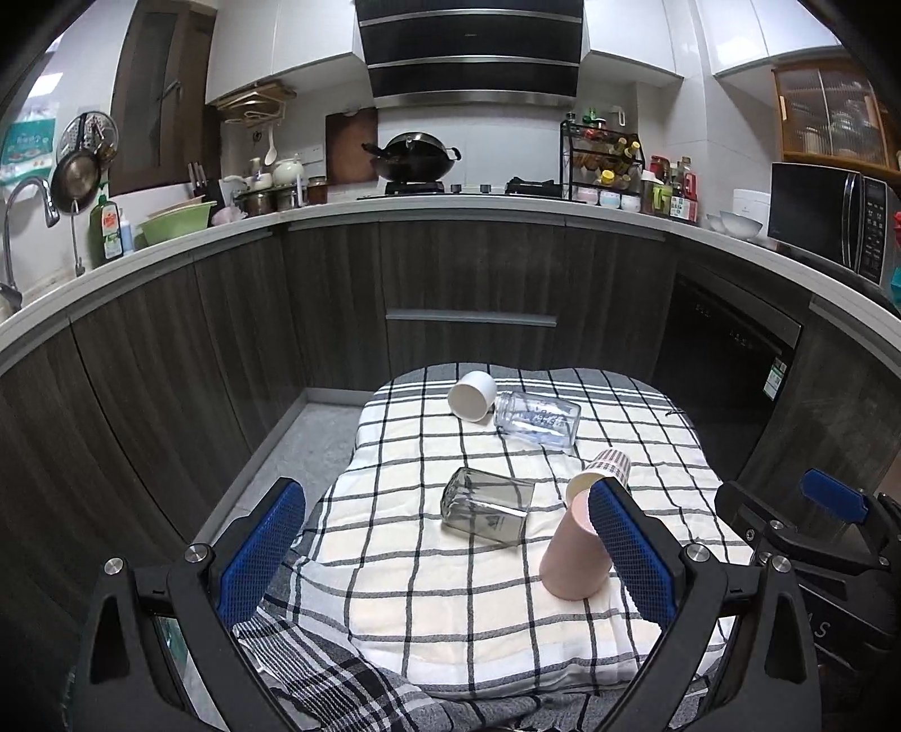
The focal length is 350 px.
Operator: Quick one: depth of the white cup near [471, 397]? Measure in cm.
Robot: The depth of the white cup near [471, 397] is 54.0 cm.
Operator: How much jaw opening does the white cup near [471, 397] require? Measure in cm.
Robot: The real-world width of the white cup near [471, 397] is close to 6.5 cm.
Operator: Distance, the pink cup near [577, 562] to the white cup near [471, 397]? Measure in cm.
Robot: The straight-line distance between the pink cup near [577, 562] and the white cup near [471, 397] is 31.8 cm.
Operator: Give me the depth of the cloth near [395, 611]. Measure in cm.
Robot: Relative to the camera, the cloth near [395, 611] sits at a depth of 28.3 cm.
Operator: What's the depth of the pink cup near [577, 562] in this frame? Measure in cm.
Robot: The pink cup near [577, 562] lies at roughly 26.3 cm from the camera.
